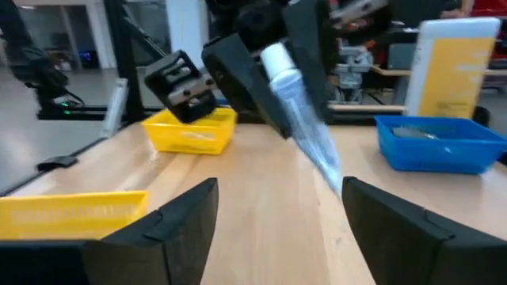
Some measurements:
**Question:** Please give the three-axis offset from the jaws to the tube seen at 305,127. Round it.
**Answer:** Right by 1 centimeter, up by 2 centimeters, forward by 3 centimeters

